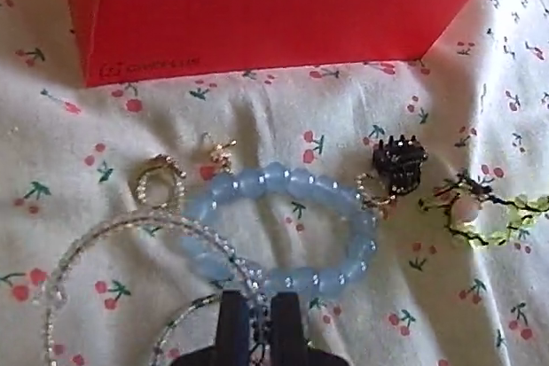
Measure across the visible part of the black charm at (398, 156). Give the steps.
True size ≈ 2.6 cm
Endpoints: (389, 138), (414, 190)
Size in the image = √((414 - 389)² + (190 - 138)²) = 58 px
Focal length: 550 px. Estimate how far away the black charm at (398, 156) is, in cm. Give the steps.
Depth = focal length · true size / size in the image = 550 · 2.6 / 58 = 24.7 cm
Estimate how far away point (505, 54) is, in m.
0.314
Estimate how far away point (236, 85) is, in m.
0.224
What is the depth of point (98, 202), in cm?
18.7
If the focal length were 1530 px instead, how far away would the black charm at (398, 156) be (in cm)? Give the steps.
Depth = focal length · true size / size in the image = 1530 · 2.6 / 58 = 68.6 cm
